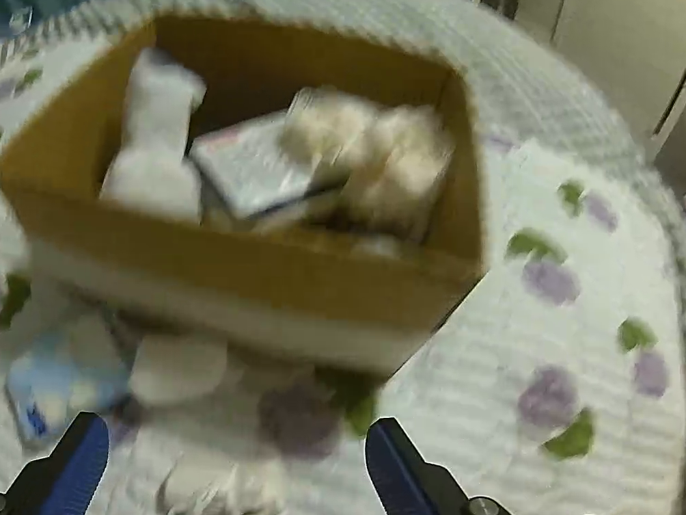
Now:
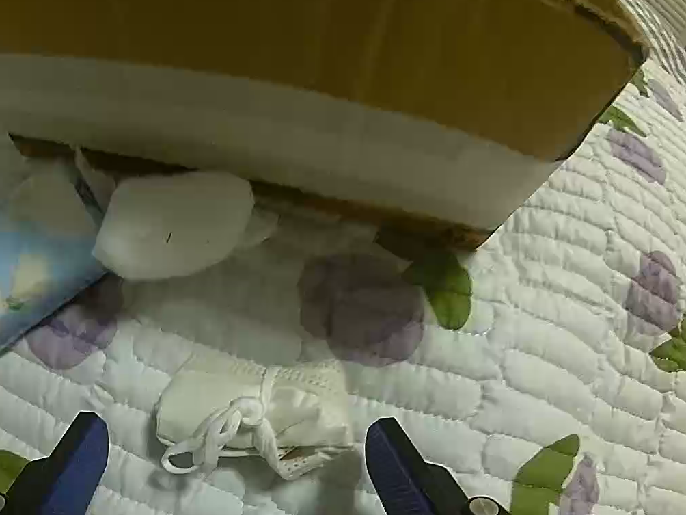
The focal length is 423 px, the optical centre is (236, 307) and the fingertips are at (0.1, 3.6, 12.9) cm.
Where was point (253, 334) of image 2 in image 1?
[226, 439]
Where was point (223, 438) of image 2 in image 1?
[204, 503]
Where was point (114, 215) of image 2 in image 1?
[140, 364]
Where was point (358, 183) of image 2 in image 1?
[296, 348]
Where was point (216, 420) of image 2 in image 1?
[201, 492]
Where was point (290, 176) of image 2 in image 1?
[253, 342]
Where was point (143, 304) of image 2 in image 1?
[155, 415]
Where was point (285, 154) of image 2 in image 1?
[251, 330]
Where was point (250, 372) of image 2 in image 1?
[223, 463]
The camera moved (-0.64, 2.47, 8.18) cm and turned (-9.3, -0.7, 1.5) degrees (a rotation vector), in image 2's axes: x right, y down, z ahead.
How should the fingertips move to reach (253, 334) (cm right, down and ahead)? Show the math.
In image 1: (226, 439)
Lens distortion: too large to triangulate
Estimated depth: about 14.4 cm
Right of the camera = (x - centre x) * depth / focal length = (253 - 236) * 14.4 / 423 = 0.6 cm
Down from the camera = (y - centre y) * depth / focal length = (334 - 307) * 14.4 / 423 = 0.9 cm
From the fingertips = (right, down, depth) - fingertips = (0.6, 0.9, 14.4) - (0.1, 3.6, 12.9) = (0.5, -2.7, 1.5) cm
Would the fingertips close on that exact spot? no
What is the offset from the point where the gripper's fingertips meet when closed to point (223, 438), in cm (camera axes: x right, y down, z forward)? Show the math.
In image 1: (204, 503)
Lens distortion: too large to triangulate
Estimated depth: about 11.3 cm
Right of the camera = (x - centre x) * depth / focal length = (223 - 236) * 11.3 / 423 = -0.3 cm
Down from the camera = (y - centre y) * depth / focal length = (438 - 307) * 11.3 / 423 = 3.5 cm
From the fingertips = (right, down, depth) - fingertips = (-0.3, 3.5, 11.3) - (0.1, 3.6, 12.9) = (-0.4, -0.1, -1.6) cm
Would the fingertips close on that exact spot? yes
